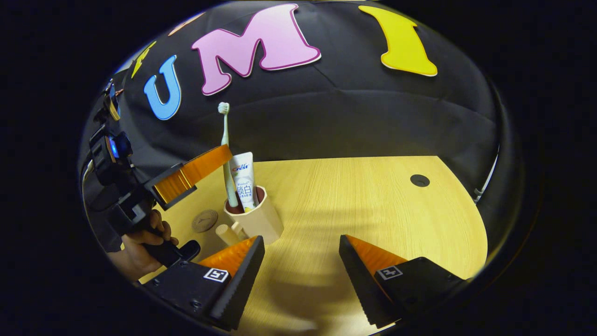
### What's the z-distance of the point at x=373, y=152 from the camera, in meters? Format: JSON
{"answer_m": 0.424}

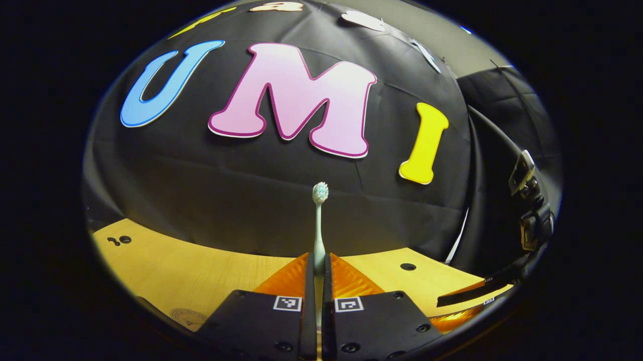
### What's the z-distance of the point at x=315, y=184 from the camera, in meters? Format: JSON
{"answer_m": 0.348}

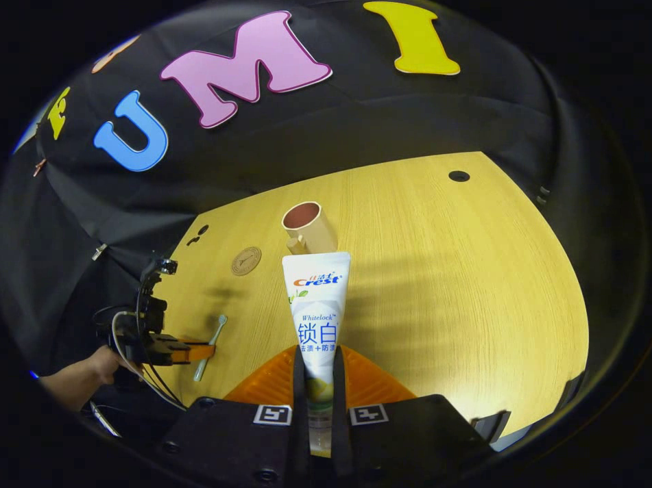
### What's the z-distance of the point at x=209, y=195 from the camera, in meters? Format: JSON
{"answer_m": 0.712}

